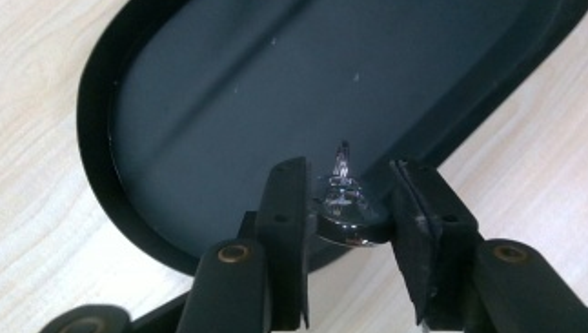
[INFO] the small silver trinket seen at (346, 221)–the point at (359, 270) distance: 4.9 inches.
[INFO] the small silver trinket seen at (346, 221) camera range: 3.9 inches.
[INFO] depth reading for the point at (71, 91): 8.2 inches.
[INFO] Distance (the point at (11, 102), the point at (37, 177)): 1.6 inches.
